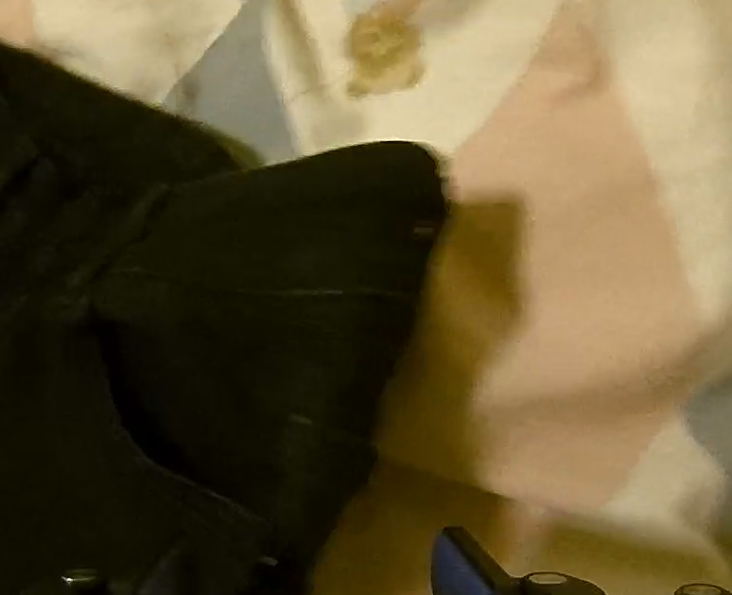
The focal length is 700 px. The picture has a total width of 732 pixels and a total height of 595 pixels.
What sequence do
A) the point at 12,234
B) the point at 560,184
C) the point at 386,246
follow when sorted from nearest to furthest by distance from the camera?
the point at 386,246
the point at 560,184
the point at 12,234

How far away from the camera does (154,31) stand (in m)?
0.27

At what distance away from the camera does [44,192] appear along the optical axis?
25.3 cm

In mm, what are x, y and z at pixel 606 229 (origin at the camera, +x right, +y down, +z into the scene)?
(66, -20, 187)

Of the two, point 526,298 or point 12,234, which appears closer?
point 526,298

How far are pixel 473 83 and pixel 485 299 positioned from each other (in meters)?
0.07

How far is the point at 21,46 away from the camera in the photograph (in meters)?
0.28

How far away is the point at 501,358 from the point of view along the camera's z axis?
180 millimetres

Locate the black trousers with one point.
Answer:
(29, 351)

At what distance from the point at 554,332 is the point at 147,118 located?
167 mm

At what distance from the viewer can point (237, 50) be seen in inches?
9.97

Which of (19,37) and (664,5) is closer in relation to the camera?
(664,5)

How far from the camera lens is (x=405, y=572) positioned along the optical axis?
0.18m

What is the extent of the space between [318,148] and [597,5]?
0.10 metres

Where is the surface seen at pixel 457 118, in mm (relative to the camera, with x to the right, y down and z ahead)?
(29, -57, 217)

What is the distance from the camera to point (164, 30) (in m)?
0.27

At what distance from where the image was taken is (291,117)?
0.24 m

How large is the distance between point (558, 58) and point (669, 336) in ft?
0.28
